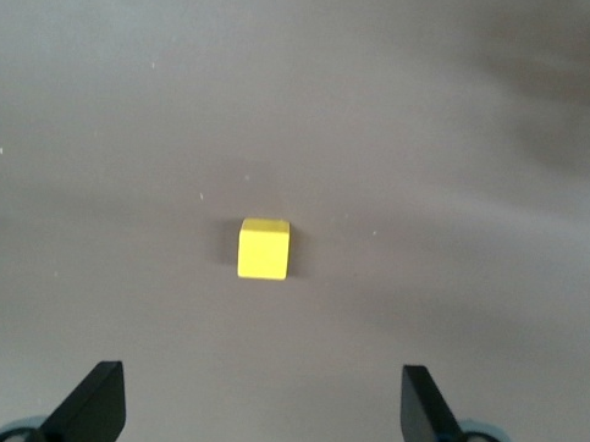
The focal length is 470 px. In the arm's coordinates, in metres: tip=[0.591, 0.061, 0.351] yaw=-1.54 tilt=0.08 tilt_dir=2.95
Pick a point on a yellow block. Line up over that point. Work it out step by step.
Yellow block: pixel (264, 238)
Spot straight below the gripper: (291, 195)
Offset right in the picture ≈ -0.026 m
Offset up in the picture ≈ -0.035 m
Picture right, in the arm's axes = (cos(yaw), sin(yaw)) = (cos(-1.54), sin(-1.54)) = (0.031, -1.000)
Picture up, in the arm's axes = (-sin(yaw), cos(yaw)) = (1.000, 0.031)
Move = offset right × picture right + offset up × picture up = -0.026 × (0.031, -1.000) + (-0.035) × (1.000, 0.031) = (-0.036, 0.025) m
Target = tip + move = (0.591, 0.061) + (-0.036, 0.025) = (0.555, 0.086) m
Length of the move = √((-0.036)² + 0.025²) = 0.044 m
Already lined up (within 0.02 m)? 0.044 ≥ 0.02, so no
